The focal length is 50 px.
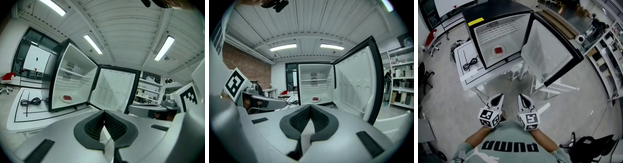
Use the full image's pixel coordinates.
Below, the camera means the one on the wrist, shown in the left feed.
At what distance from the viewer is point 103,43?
2.088 metres

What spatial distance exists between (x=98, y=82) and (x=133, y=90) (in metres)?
0.342

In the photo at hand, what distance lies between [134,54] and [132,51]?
0.640 feet

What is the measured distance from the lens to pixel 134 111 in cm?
12.4

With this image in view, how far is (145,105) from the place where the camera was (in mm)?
124

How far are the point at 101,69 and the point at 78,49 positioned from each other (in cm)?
30.2

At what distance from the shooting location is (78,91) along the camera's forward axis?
637 mm

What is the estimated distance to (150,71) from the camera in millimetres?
2894

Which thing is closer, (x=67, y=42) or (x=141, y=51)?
(x=67, y=42)

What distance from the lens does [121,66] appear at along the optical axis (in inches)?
147.98

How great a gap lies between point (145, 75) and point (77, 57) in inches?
166.51

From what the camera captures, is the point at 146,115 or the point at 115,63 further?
the point at 115,63

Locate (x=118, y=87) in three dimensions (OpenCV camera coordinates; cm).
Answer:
(13.8, 5.1, 45.8)

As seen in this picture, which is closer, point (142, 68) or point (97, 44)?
point (97, 44)

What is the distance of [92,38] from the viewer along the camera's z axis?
82.56 inches

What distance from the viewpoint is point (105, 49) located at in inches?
94.17

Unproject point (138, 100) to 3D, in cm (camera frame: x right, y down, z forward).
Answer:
(212.9, 111.5, 271.1)
